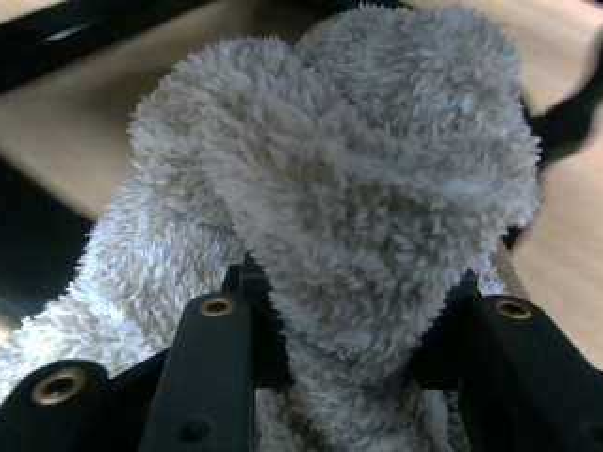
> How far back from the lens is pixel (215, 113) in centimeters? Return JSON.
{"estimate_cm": 8.1}
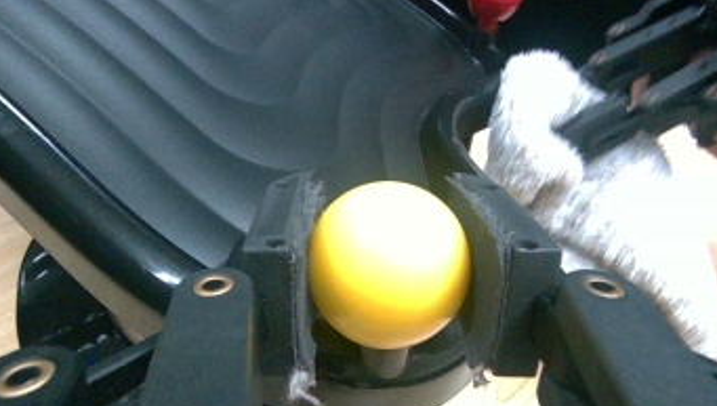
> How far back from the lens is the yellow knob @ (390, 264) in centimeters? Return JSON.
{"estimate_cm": 7.9}
